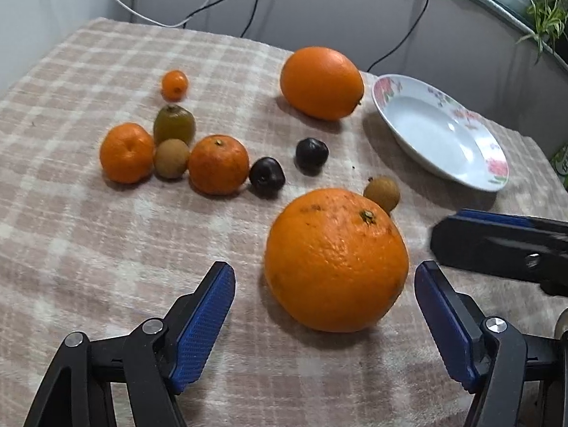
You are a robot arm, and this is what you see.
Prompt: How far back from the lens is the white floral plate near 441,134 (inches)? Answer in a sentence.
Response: The white floral plate near 441,134 is at a depth of 13.2 inches.

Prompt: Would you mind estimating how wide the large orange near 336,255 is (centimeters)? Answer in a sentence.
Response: The span of the large orange near 336,255 from edge to edge is 6.6 centimeters.

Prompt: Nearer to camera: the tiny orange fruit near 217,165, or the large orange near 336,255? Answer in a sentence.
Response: Between the tiny orange fruit near 217,165 and the large orange near 336,255, the one more in the foreground is the large orange.

